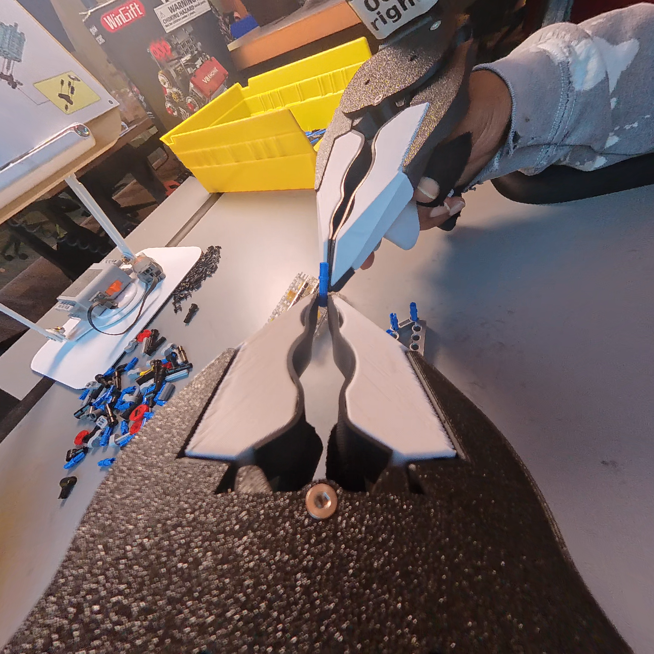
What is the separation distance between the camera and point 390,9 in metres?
0.153

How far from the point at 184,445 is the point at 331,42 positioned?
0.706 meters

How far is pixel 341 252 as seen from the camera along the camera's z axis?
14.3cm

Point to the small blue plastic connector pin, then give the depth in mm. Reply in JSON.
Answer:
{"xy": [323, 283], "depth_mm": 145}

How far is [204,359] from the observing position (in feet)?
0.878

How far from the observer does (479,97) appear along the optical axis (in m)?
0.172

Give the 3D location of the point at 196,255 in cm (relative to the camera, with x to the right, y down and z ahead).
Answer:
(-18.5, -10.2, 38.9)

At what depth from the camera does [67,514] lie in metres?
0.214

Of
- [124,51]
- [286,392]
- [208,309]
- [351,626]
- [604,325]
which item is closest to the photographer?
[351,626]

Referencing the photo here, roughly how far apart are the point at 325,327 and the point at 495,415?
0.140 meters

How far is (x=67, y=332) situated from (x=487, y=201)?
536 millimetres

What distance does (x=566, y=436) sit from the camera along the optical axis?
0.147 metres

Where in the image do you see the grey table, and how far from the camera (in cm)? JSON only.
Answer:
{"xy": [530, 318], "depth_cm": 19.0}

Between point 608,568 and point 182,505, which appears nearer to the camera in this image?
point 182,505

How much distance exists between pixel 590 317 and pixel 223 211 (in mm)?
482

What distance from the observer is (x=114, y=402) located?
0.861 feet

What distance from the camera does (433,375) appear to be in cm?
8.7

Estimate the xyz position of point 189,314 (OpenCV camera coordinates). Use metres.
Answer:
(-0.155, -0.014, 0.310)

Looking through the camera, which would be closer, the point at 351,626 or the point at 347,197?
the point at 351,626
